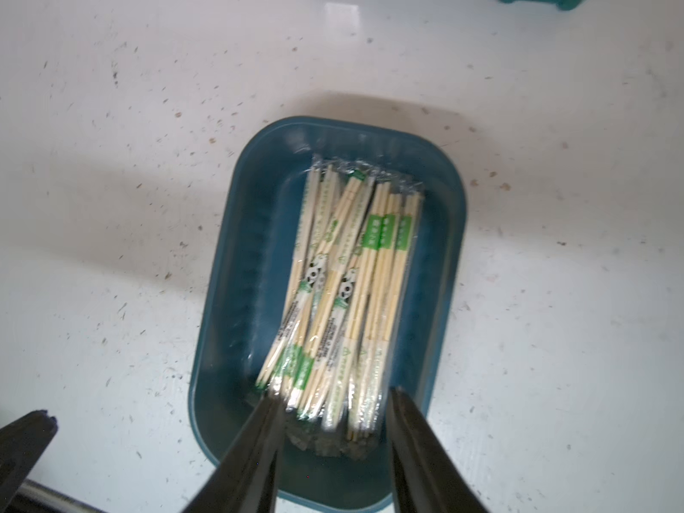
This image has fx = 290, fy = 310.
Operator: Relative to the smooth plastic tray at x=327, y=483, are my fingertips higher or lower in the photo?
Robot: The fingertips are higher in the photo.
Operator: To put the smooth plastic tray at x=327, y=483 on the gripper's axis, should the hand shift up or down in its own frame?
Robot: Move the gripper down.
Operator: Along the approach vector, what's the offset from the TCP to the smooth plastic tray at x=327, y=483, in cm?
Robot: Something like 6.4 centimeters.
